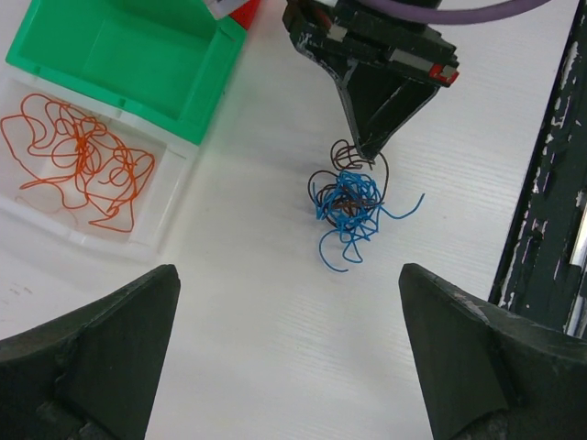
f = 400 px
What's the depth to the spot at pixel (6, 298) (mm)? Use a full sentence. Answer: Along the camera's viewing axis, the spot at pixel (6, 298) is 422 millimeters out.
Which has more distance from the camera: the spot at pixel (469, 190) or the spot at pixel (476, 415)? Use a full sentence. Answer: Given the spot at pixel (476, 415) and the spot at pixel (469, 190), the farther one from the lens is the spot at pixel (469, 190).
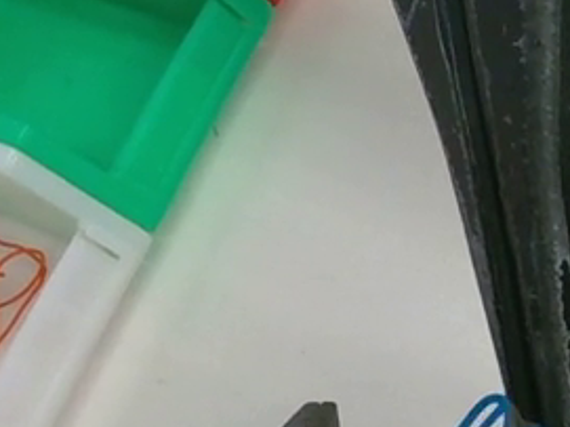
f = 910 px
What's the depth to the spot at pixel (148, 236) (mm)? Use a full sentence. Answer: Along the camera's viewing axis, the spot at pixel (148, 236) is 401 millimeters out.
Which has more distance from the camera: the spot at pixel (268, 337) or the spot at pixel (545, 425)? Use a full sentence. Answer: Given the spot at pixel (545, 425) and the spot at pixel (268, 337), the farther one from the lens is the spot at pixel (268, 337).
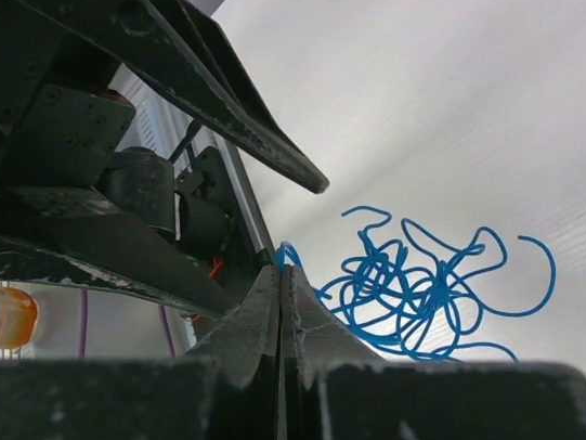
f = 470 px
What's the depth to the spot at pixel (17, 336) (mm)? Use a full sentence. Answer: Along the camera's viewing axis, the spot at pixel (17, 336) is 680 millimeters out.
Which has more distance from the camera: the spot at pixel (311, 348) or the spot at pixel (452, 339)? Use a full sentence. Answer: Given the spot at pixel (452, 339) and the spot at pixel (311, 348), the farther one from the lens is the spot at pixel (452, 339).
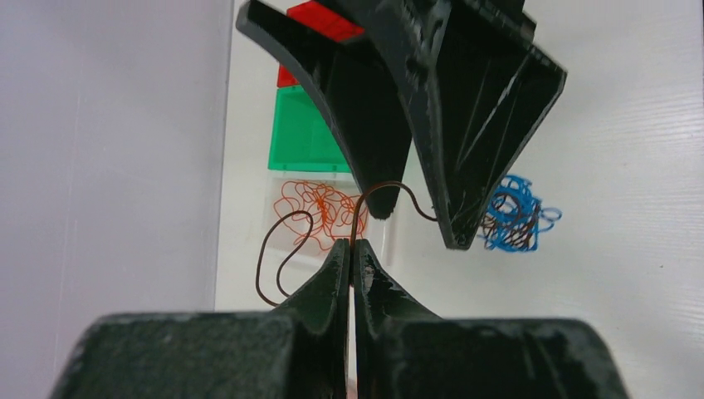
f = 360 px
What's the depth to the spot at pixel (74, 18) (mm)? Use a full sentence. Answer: Along the camera's viewing axis, the spot at pixel (74, 18) is 536 millimeters out.
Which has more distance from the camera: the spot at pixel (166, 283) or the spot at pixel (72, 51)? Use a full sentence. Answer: Given the spot at pixel (72, 51) and the spot at pixel (166, 283), the farther one from the lens is the spot at pixel (166, 283).
